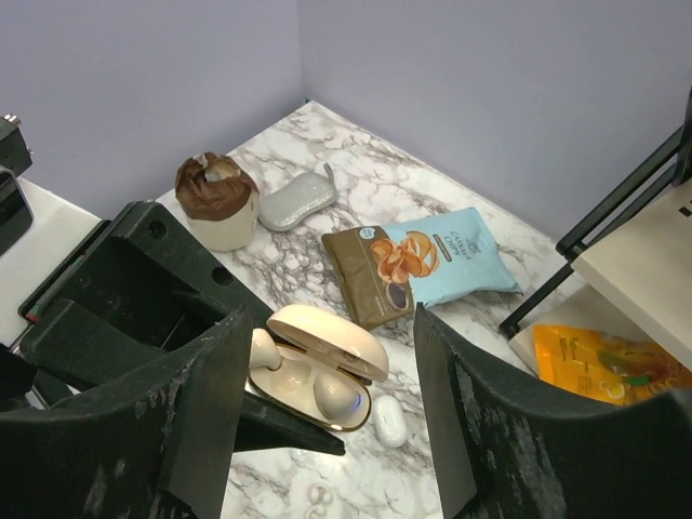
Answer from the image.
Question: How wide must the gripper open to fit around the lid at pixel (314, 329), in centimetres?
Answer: 1.8 cm

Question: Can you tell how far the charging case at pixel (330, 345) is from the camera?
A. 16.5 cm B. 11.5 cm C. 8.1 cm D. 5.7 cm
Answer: A

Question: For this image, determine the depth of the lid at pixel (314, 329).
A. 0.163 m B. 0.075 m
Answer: A

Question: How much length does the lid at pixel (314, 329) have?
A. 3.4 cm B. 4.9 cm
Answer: B

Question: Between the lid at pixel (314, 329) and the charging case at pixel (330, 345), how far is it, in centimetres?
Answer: 0.9 cm

